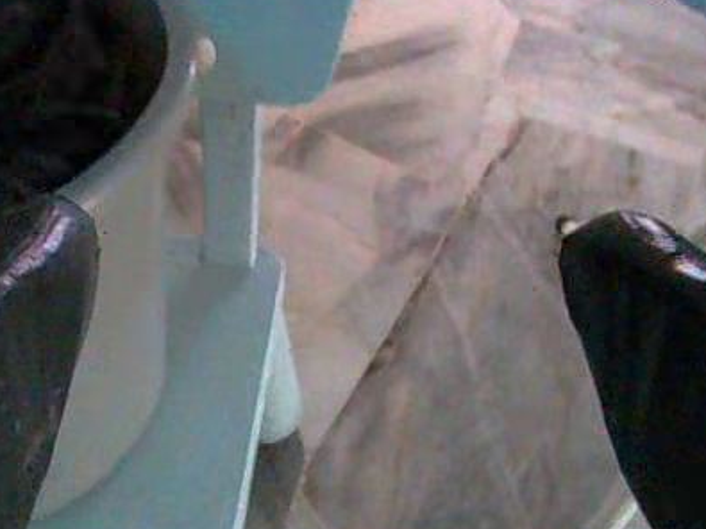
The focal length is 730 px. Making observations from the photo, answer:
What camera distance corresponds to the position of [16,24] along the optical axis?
254 mm

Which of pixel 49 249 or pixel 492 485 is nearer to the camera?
pixel 49 249

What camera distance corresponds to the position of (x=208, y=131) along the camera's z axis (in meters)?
0.560

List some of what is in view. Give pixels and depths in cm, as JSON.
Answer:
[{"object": "white basket", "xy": [151, 117], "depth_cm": 30.5}]

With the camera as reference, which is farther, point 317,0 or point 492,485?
point 492,485

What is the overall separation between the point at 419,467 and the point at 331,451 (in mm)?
102

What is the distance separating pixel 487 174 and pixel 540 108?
22.8 cm

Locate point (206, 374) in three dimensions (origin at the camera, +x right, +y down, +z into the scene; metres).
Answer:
(-0.118, 0.088, 0.582)

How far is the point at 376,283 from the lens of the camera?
1035 mm

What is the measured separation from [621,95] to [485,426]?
0.780m

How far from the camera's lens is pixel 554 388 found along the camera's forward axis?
0.961 metres

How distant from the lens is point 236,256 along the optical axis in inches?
25.58

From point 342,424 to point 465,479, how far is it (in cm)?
15.2

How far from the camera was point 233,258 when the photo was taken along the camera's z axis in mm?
651

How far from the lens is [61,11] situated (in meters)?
0.269

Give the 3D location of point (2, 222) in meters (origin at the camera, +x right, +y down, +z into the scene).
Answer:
(-0.042, -0.005, 0.082)

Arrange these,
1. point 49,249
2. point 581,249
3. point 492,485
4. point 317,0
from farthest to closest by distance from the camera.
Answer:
point 492,485
point 317,0
point 581,249
point 49,249

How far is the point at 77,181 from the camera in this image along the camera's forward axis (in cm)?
27.4
